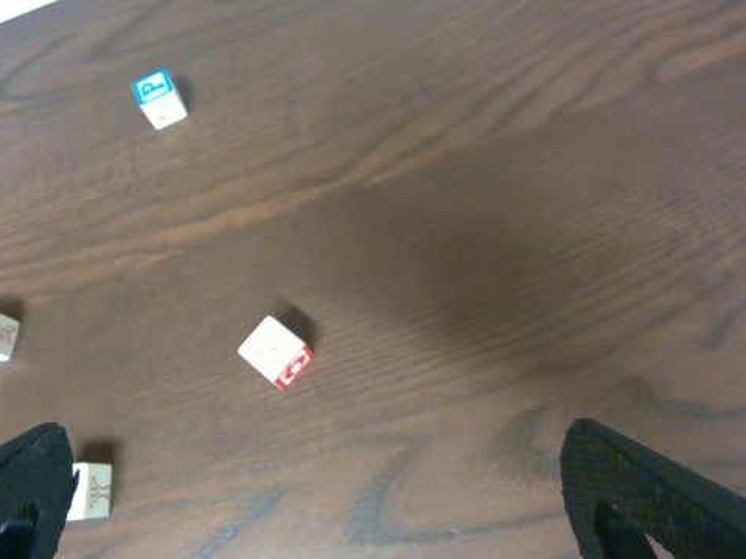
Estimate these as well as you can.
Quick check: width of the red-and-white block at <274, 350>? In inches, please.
About 1.5 inches.
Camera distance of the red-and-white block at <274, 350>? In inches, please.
The camera is 11.8 inches from the red-and-white block at <274, 350>.
